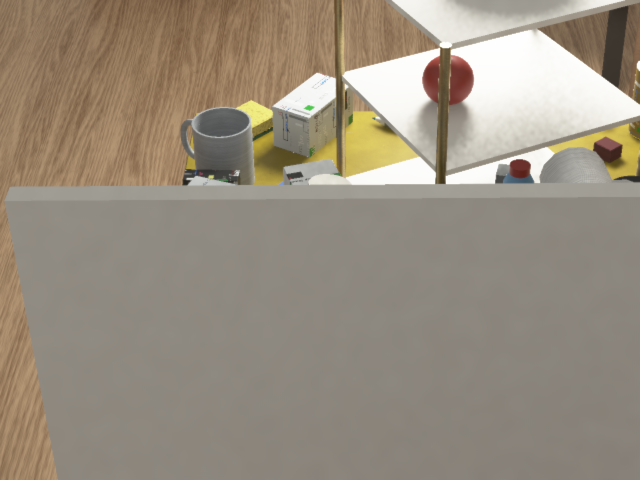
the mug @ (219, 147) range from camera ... 196 centimetres
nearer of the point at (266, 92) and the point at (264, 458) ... the point at (264, 458)
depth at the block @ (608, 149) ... 205 centimetres
